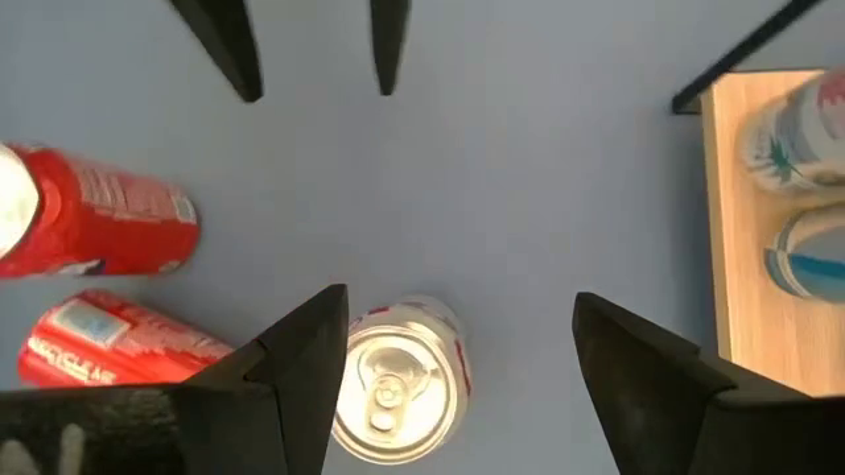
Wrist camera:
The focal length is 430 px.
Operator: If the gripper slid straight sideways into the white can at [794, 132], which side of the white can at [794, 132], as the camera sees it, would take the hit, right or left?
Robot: Left.
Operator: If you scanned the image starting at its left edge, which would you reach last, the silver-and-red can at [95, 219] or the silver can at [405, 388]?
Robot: The silver can.
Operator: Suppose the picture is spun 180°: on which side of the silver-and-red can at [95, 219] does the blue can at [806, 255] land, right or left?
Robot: Left.
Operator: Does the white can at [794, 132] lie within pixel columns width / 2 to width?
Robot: Yes.
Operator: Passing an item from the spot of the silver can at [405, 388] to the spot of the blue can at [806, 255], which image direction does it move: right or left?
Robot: Right.
